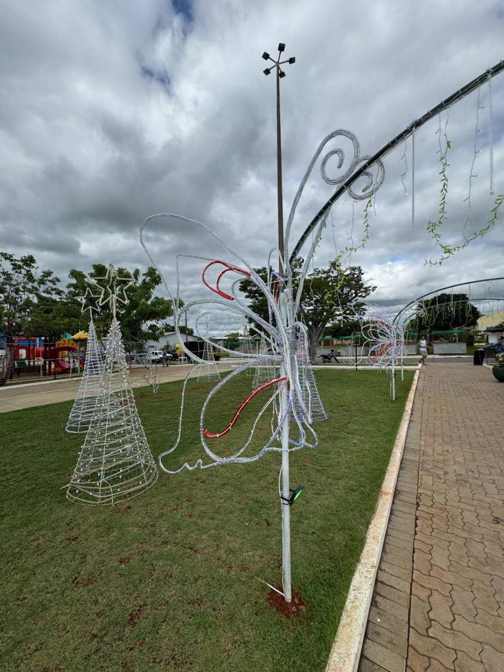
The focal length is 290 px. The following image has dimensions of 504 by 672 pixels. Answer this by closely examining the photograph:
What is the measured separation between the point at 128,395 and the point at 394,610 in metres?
3.65

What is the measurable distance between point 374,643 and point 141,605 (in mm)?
1466

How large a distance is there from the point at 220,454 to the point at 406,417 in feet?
14.2

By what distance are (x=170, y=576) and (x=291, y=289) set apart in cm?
228

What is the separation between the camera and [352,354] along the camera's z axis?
3066 centimetres

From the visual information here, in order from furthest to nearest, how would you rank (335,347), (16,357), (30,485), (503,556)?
(335,347)
(16,357)
(30,485)
(503,556)

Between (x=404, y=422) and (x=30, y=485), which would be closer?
(x=30, y=485)

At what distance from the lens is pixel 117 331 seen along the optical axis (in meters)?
4.37

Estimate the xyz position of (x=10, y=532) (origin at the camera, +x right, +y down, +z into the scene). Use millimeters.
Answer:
(-2318, 1884, 2732)

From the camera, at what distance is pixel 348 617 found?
175cm

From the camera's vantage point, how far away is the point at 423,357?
2164 cm

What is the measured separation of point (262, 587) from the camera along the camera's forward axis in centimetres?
200

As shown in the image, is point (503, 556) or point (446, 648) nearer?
point (446, 648)

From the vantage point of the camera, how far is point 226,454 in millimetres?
4379

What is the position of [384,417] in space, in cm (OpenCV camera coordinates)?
(293, 179, 629)

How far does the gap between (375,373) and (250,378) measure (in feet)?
22.2

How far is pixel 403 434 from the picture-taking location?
5.18 metres

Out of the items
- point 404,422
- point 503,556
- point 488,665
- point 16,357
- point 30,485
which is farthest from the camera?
point 16,357

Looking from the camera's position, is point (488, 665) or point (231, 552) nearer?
point (488, 665)

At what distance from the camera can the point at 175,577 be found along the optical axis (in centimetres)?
212

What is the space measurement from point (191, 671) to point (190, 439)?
3.82m

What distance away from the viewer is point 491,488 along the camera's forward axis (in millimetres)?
3338

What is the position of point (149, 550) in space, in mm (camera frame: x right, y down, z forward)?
(-866, 1818, 2418)
